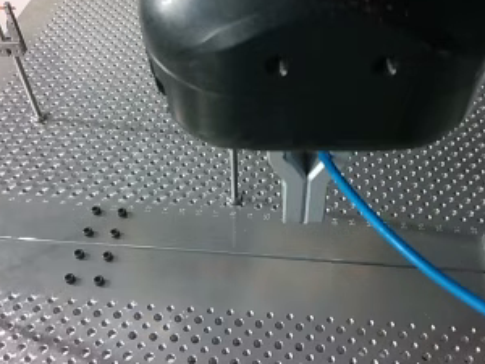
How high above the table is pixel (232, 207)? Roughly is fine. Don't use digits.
zero centimetres
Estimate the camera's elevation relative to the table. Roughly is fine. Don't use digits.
forty-five centimetres
